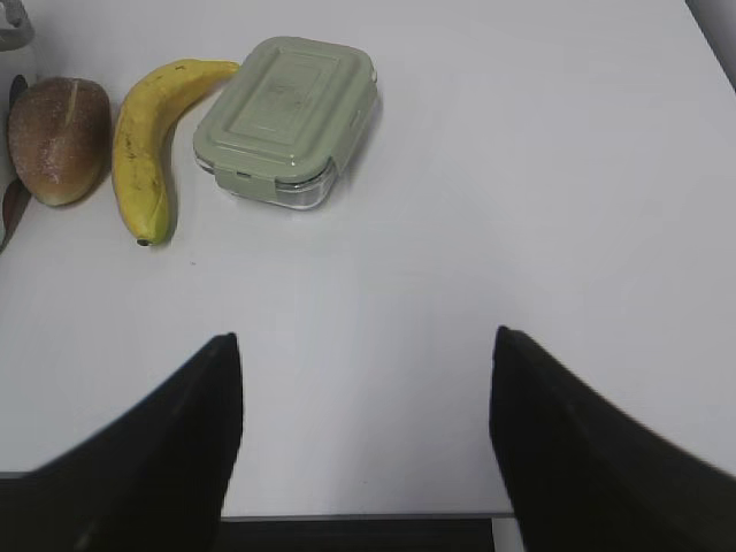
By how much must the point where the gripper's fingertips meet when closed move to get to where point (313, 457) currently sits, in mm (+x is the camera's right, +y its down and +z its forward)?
(-32, 93, 209)

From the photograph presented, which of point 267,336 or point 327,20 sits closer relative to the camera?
point 267,336

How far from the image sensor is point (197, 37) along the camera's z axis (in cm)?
55.2

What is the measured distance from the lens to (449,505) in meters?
0.31

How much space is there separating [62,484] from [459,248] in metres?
0.35

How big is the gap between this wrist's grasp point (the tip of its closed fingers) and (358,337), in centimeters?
25.0

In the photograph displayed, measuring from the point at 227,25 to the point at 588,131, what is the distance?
35.6 centimetres

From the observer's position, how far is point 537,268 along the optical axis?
0.39 m

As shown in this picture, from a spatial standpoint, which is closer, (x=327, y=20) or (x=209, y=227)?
(x=209, y=227)

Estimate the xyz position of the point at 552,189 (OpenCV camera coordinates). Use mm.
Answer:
(137, -50, 428)

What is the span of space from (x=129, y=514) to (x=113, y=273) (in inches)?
14.82

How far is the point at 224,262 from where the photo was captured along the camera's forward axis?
0.41 meters

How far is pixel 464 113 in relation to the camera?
47.7cm

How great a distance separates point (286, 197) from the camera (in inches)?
15.40

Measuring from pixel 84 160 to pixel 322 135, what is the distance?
18.4cm

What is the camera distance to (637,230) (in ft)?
1.32

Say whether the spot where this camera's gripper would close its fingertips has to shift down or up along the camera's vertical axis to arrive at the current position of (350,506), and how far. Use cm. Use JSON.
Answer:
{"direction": "down", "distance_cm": 11.4}

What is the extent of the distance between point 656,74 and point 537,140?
0.13 meters

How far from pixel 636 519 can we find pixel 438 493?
0.901ft

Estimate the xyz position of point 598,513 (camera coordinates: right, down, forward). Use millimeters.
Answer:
(28, 32, 71)

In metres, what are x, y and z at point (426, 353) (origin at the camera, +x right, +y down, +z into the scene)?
(0.035, 0.063, 0.361)

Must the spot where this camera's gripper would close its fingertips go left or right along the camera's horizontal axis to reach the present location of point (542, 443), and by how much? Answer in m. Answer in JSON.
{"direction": "right", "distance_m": 0.029}

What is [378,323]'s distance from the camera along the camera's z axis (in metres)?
0.37

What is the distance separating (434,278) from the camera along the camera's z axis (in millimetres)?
391
